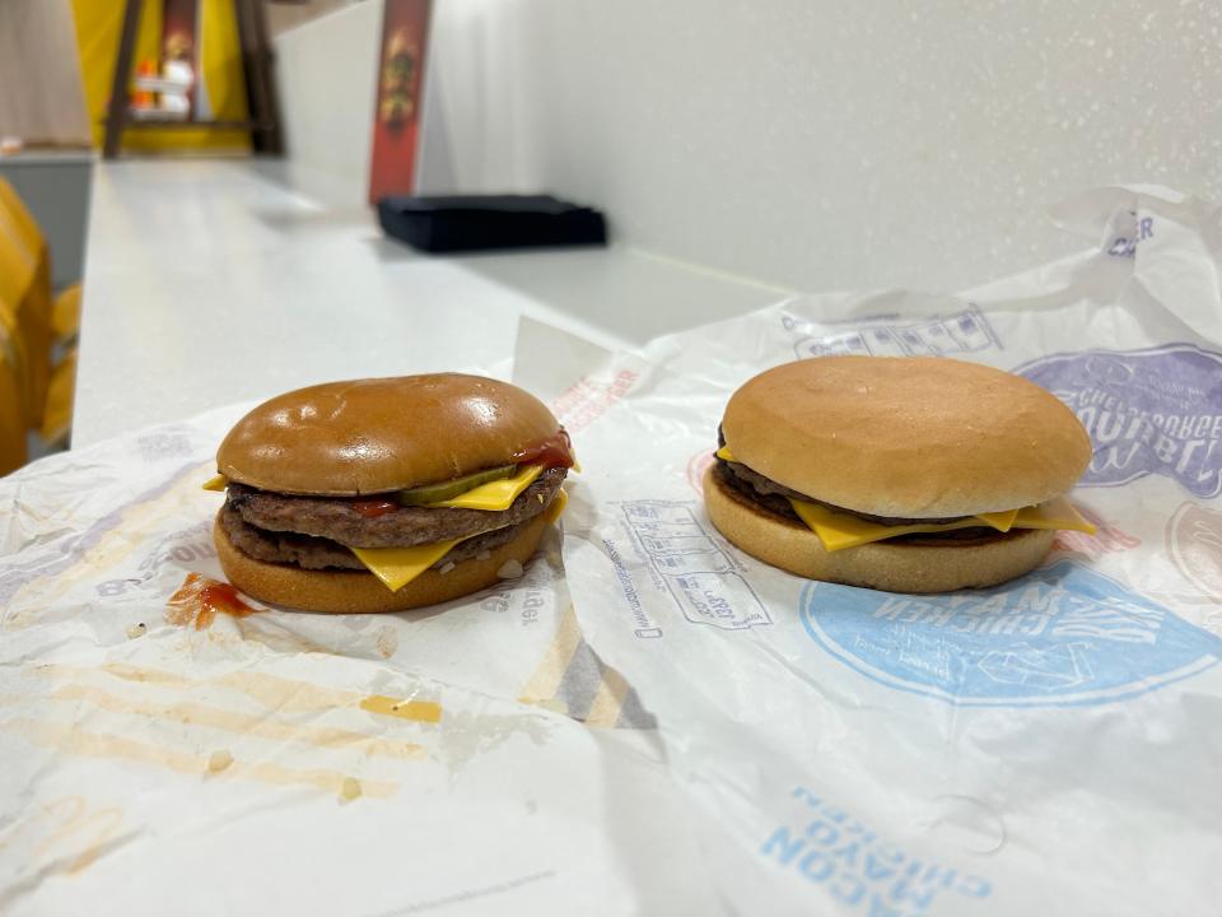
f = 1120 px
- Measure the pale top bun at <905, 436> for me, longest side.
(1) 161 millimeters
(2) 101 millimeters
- (2)
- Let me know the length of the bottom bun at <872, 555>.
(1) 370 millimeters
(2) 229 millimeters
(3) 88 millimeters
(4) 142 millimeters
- (3)
